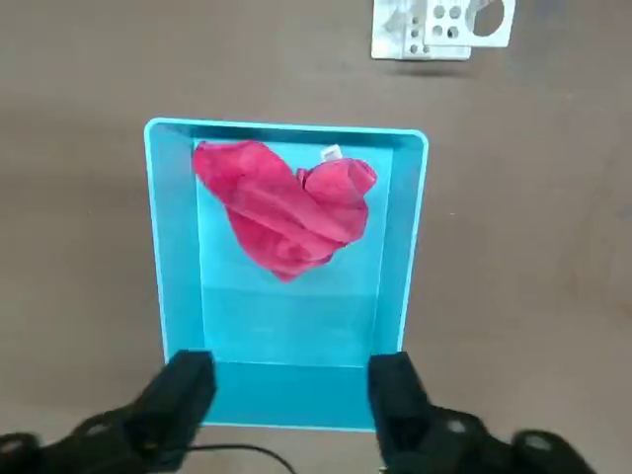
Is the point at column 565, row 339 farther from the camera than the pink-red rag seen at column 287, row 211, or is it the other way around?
point at column 565, row 339

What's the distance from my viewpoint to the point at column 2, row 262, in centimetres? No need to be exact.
47

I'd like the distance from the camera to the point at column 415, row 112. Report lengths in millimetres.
410

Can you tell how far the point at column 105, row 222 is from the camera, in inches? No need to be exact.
18

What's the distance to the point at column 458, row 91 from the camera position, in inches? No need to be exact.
16

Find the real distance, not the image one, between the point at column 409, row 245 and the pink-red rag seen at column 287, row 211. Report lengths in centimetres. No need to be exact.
13

